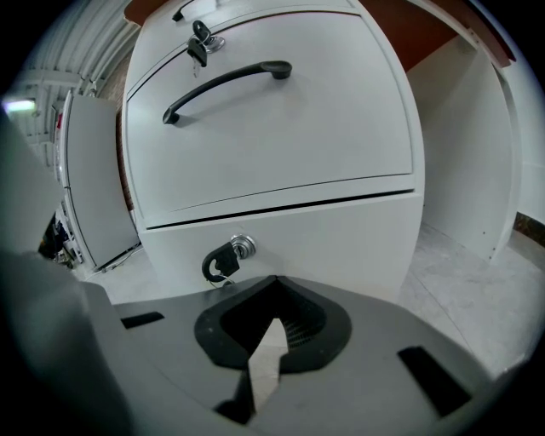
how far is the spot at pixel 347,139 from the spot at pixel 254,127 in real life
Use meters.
0.066 m
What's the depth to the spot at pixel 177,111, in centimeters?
8.0 cm
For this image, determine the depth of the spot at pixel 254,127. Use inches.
3.2 in
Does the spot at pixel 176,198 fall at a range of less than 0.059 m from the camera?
Nope
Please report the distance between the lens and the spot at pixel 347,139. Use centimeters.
7.6 cm
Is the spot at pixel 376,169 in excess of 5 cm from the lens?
Yep
